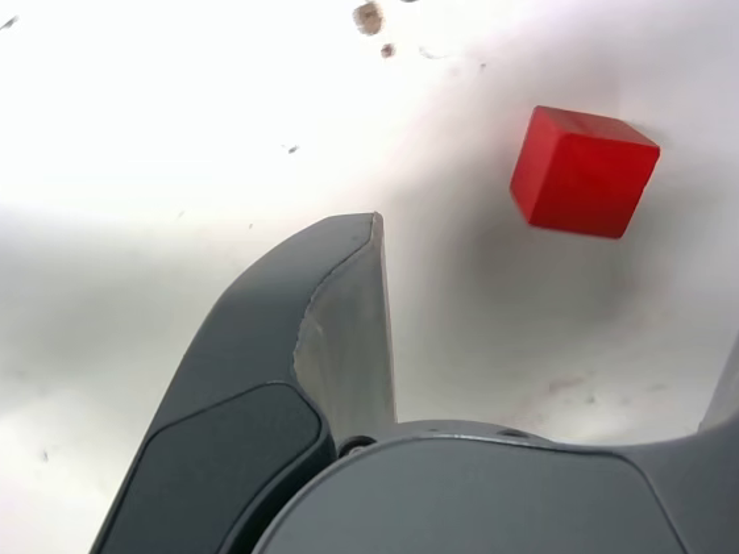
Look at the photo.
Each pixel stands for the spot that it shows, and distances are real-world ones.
Point (x=46, y=511) and point (x=473, y=348) are 0.347 m apart.
Point (x=694, y=199) and point (x=470, y=391) differ in depth, and the closer of them is point (x=694, y=199).
The z-distance from the camera to point (x=46, y=511) is 0.392 m.
Seen from the camera, of point (x=473, y=348) and point (x=96, y=483) the further one is point (x=96, y=483).
Looking through the camera, point (x=23, y=15) is about 0.207 m away.
The distance of point (x=694, y=199) from point (x=401, y=328) is about 0.158 m.
The estimated distance from point (x=96, y=483) to point (x=470, y=391) is 0.276 m.
The depth of point (x=401, y=328) is 0.285 m.
